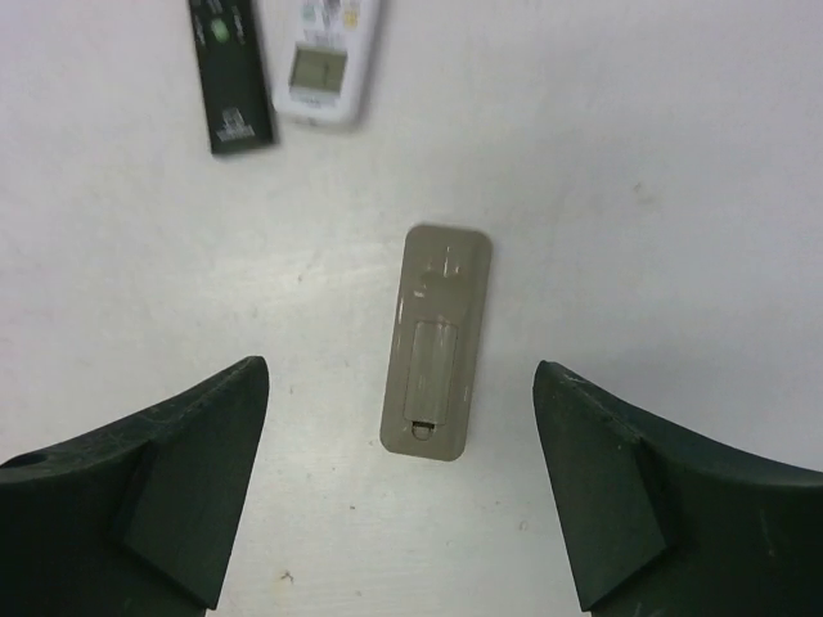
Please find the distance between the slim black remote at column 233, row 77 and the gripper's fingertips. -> Around 0.232 m to the slim black remote at column 233, row 77.
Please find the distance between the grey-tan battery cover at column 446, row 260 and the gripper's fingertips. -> Around 0.144 m to the grey-tan battery cover at column 446, row 260.
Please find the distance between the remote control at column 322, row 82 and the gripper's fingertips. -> Around 0.200 m to the remote control at column 322, row 82.
